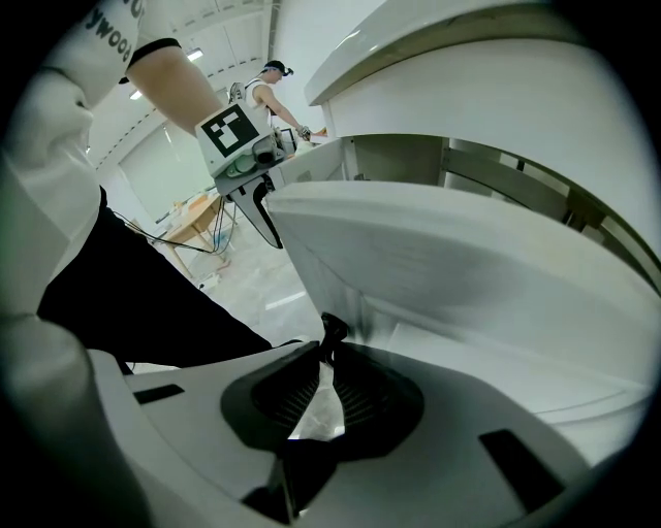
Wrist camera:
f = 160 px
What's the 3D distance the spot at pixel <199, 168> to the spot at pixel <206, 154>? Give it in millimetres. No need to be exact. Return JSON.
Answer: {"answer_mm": 4332}
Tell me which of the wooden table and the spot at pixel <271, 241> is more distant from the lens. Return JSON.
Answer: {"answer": "wooden table"}
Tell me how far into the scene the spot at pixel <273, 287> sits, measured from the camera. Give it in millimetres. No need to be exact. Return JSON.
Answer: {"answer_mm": 953}
